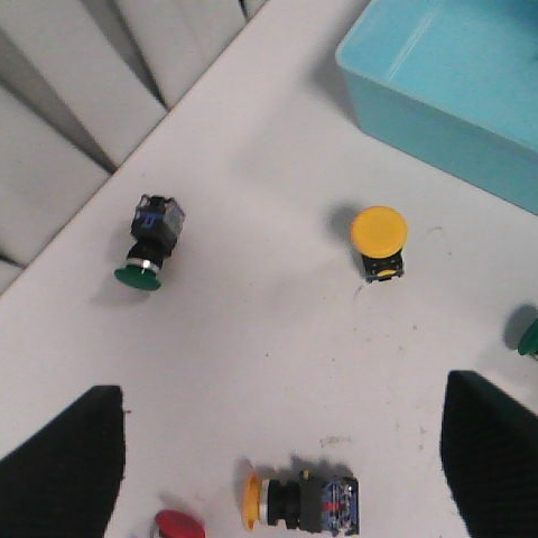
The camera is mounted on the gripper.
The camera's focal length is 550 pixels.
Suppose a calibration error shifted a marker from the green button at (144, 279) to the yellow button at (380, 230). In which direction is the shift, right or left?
Right
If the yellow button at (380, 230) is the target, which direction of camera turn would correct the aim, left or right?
Right
